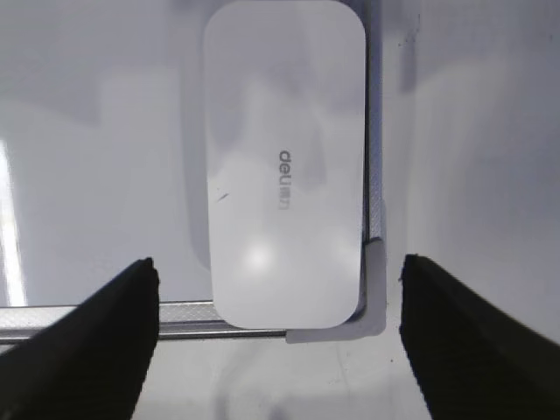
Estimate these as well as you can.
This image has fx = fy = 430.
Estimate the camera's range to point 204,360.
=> 230 millimetres.
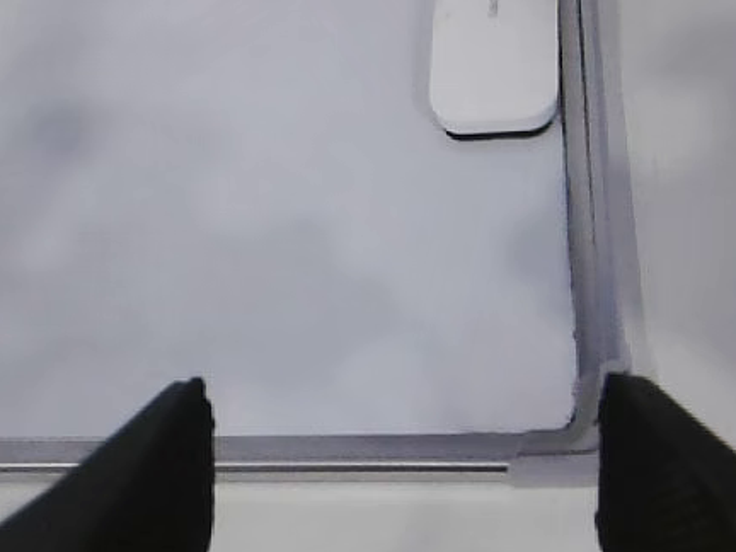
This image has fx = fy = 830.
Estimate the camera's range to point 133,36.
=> 488 millimetres.
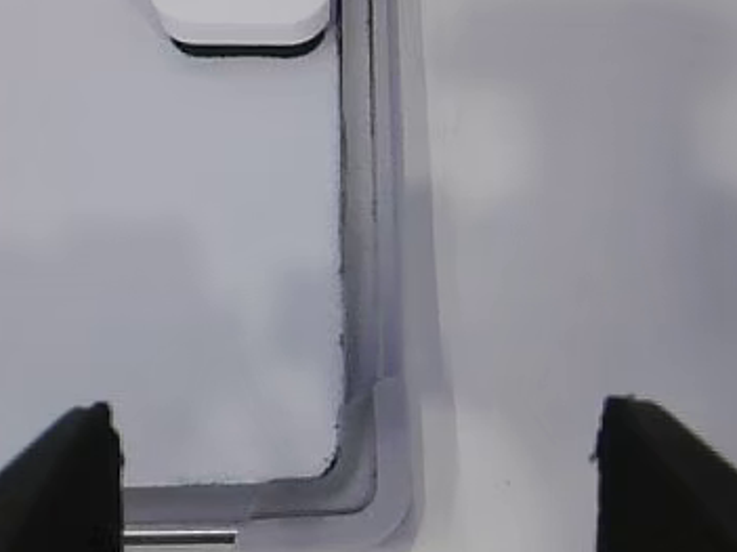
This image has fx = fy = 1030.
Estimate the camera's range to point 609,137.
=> 345 millimetres.
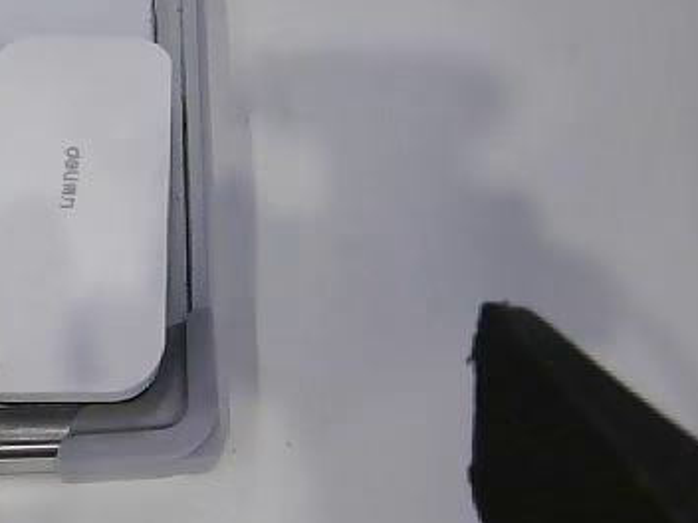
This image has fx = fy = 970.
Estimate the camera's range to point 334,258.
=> 338 millimetres.
